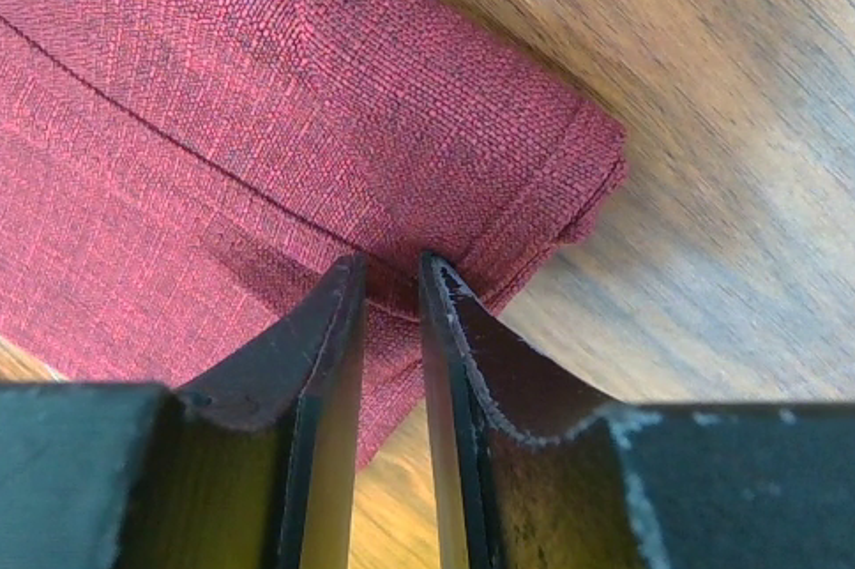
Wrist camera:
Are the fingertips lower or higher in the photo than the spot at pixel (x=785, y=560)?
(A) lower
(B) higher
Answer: B
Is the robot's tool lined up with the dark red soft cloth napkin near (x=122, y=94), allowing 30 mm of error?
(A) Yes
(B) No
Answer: B
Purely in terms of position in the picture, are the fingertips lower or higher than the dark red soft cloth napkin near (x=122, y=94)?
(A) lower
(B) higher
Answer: A
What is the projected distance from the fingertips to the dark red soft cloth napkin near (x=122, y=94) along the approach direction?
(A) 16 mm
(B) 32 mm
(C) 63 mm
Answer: B
